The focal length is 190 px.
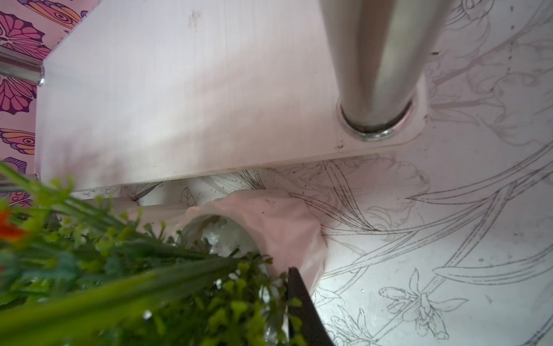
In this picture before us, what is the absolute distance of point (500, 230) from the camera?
0.368ft

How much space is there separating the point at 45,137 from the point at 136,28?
25.4 centimetres

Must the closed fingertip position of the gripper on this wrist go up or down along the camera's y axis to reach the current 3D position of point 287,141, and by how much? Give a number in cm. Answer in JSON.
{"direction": "up", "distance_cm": 6.5}

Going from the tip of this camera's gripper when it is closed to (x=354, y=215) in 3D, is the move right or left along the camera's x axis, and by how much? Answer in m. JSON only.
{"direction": "right", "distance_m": 0.063}

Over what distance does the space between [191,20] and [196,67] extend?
37 mm

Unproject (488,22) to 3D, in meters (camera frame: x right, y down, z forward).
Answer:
(0.133, -0.084, 0.118)

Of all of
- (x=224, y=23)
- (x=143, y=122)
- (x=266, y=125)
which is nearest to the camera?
(x=266, y=125)

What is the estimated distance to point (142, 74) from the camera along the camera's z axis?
17.9 centimetres

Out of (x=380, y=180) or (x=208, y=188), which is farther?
(x=208, y=188)

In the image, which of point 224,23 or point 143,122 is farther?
point 143,122

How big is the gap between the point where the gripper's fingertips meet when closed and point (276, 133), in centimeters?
7.1

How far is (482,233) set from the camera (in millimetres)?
115

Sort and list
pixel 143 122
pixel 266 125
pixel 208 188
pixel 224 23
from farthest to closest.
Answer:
pixel 208 188, pixel 143 122, pixel 224 23, pixel 266 125

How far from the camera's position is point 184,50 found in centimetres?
15.2

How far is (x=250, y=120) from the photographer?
0.389 ft

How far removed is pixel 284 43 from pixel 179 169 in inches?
4.25

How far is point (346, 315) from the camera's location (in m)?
0.148

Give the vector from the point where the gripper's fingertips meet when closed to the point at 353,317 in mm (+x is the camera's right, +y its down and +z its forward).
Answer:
(61, 52, 50)

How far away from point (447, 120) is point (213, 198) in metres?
0.210

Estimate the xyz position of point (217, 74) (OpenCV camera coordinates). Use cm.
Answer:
(-3.7, -6.1, 13.3)

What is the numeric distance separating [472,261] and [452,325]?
0.129ft

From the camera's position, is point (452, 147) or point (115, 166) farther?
point (115, 166)

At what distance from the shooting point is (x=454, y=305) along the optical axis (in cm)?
12.0

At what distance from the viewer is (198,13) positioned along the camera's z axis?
0.147 metres

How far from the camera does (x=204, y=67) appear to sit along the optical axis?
140mm

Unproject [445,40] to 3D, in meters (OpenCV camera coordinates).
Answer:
(0.115, -0.079, 0.128)

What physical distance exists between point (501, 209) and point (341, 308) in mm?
118
